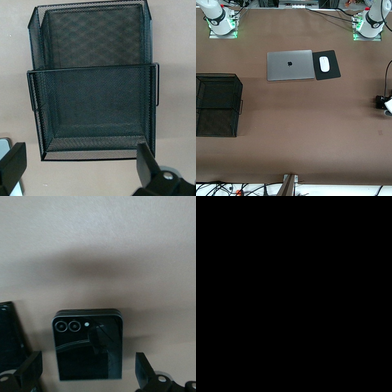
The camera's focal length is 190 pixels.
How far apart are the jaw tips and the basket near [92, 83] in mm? 355
